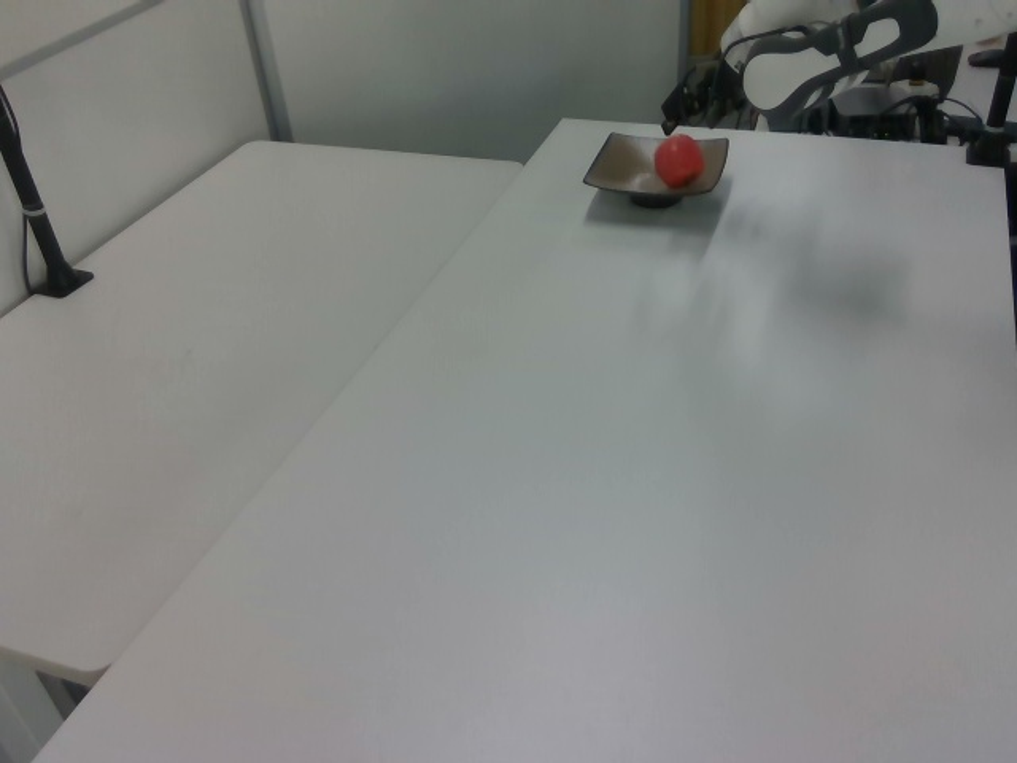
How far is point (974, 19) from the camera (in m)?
1.015
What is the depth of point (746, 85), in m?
1.203
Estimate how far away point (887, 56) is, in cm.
107.0
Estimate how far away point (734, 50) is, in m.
1.303
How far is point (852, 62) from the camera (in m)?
1.097
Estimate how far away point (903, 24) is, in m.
1.041
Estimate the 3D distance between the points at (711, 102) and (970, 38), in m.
0.418
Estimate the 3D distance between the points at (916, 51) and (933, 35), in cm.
2.8
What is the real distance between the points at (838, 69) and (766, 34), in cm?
17.7
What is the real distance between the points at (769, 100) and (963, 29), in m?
0.228
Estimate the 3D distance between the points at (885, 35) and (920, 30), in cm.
3.7
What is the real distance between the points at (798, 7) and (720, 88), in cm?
18.0
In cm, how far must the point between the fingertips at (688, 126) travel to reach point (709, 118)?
4.0
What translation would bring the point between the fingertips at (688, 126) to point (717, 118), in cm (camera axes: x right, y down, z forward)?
4.3, -1.1, -0.5
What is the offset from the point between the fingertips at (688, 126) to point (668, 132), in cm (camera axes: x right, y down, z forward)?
-3.6, 1.6, -2.5
